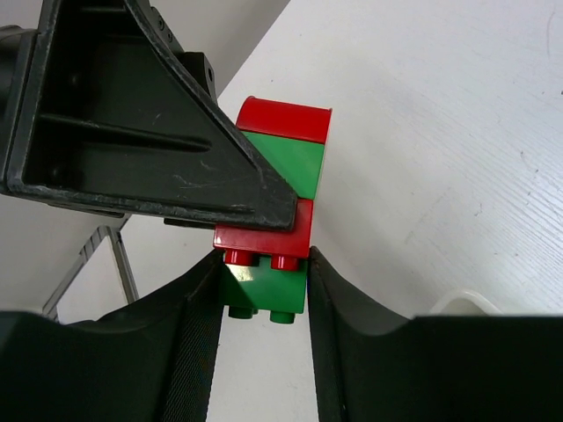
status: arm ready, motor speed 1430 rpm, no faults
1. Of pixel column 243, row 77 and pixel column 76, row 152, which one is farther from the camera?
pixel column 243, row 77
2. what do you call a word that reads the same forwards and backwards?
a palindrome
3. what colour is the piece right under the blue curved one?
green, but the curved one's red
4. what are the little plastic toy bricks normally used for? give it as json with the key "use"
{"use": "building things in play"}
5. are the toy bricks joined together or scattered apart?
they're joined together in a stack.
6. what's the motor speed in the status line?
1430 rpm
